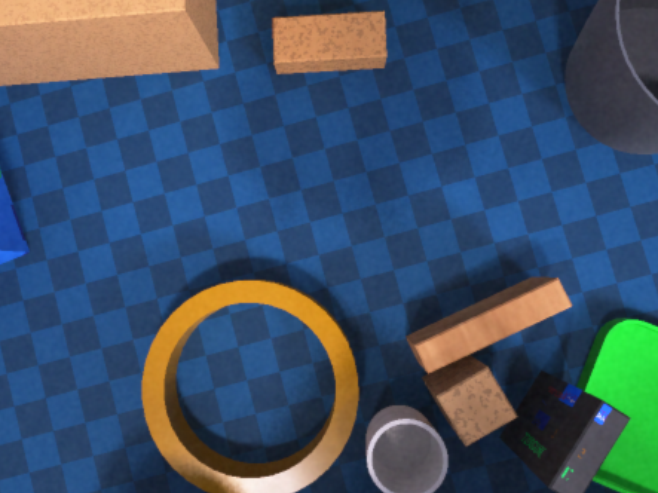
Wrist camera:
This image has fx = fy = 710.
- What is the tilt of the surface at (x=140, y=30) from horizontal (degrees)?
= 90
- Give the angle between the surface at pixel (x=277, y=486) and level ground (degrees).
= 0
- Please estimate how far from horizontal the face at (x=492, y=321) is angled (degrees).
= 1
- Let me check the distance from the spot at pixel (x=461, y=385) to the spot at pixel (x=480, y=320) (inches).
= 1.1
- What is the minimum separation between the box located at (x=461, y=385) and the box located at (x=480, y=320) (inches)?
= 0.2
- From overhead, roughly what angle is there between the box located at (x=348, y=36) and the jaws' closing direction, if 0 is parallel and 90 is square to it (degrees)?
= 1
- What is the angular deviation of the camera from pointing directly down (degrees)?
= 2
